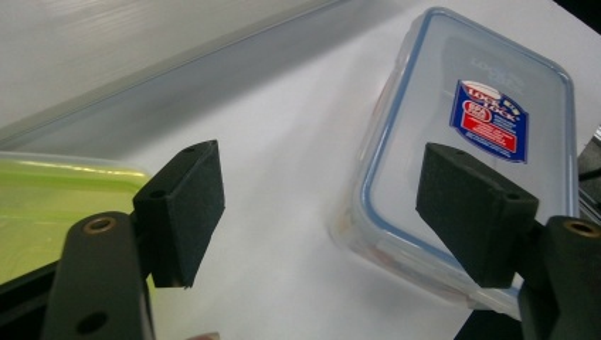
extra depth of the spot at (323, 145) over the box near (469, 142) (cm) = 6.2
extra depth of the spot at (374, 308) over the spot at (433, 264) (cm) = 5.1
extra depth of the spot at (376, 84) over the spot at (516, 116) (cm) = 8.4
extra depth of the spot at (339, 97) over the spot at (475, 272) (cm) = 18.1
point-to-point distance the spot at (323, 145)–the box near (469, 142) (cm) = 10.1
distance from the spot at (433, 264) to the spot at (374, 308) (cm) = 6.9
